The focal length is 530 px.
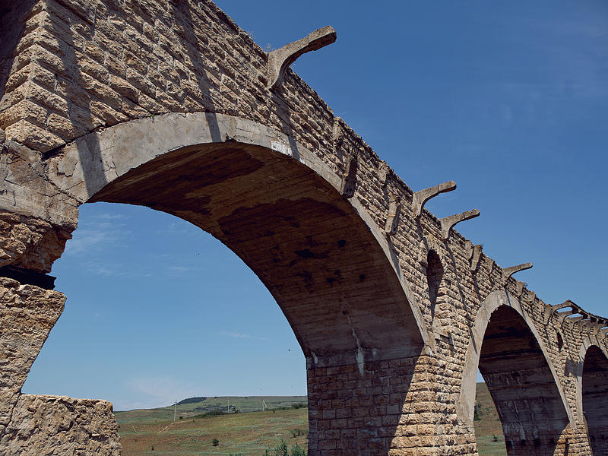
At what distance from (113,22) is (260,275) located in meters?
5.32

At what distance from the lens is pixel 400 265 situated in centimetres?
844

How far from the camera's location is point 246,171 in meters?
6.30

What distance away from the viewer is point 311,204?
24.0ft

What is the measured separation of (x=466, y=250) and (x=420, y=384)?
13.3ft

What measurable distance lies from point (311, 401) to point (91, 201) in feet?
16.7

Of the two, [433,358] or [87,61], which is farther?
[433,358]

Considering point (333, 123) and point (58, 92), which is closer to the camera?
point (58, 92)

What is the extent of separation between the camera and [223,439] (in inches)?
965

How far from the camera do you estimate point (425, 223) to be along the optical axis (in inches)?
386

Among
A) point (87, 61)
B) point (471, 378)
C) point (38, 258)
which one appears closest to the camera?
point (38, 258)

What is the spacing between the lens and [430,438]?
7.90 metres

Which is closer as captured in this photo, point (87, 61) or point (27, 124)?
point (27, 124)

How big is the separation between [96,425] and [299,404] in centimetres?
4155

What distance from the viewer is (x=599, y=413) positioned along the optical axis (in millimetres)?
21351

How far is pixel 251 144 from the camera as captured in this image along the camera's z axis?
17.7ft

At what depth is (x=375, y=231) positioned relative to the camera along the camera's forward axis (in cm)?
793

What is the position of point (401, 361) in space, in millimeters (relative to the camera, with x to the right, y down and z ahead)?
(1583, 2161, 8631)

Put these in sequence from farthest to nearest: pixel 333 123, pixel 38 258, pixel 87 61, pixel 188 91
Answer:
pixel 333 123 → pixel 188 91 → pixel 87 61 → pixel 38 258

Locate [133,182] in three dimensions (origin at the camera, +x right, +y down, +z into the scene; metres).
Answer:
(-1.82, -0.48, 5.66)

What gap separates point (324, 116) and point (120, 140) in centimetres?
379

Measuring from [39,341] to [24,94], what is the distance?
152 centimetres

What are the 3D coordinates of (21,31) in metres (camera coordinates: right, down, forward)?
(-1.90, -1.32, 3.56)
